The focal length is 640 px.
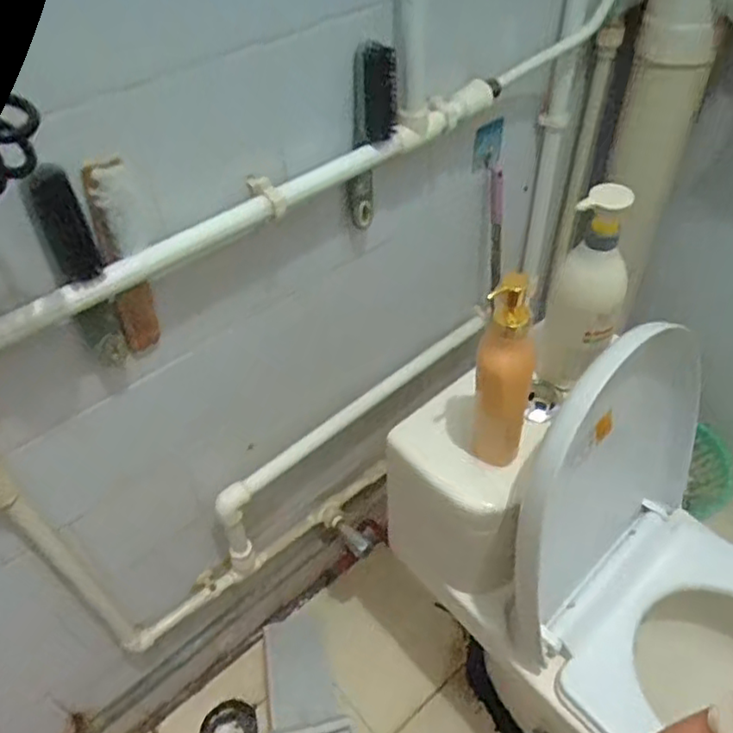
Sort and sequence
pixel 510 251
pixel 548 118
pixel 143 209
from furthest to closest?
pixel 510 251
pixel 548 118
pixel 143 209

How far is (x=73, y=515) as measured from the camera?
890mm

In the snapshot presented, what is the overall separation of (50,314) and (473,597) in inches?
24.70

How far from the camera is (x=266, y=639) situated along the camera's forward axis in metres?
1.276

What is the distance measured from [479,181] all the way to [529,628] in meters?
0.632

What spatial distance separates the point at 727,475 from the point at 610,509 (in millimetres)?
467

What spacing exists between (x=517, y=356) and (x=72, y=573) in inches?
23.35

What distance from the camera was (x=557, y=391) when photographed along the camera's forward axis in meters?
0.838

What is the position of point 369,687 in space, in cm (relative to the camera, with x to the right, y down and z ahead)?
(0.6, 59.7, 118.9)

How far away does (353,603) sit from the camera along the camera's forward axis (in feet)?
4.250

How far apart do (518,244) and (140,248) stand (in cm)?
84.9

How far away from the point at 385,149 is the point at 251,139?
216 mm

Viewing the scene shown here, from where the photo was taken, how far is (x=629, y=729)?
0.761 meters

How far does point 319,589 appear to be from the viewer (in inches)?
52.30

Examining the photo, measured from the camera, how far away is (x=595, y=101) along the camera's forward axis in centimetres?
114.6

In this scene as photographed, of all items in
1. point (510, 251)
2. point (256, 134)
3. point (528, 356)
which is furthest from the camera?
point (510, 251)

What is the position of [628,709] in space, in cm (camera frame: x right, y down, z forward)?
(31.7, 41.6, 77.6)

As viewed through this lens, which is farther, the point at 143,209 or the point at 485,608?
the point at 485,608

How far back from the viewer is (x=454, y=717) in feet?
3.788

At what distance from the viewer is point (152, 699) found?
1.121m

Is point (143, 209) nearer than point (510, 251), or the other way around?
point (143, 209)

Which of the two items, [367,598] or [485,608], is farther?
[367,598]

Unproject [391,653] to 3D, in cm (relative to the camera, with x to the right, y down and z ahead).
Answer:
(4.7, 55.1, 123.0)
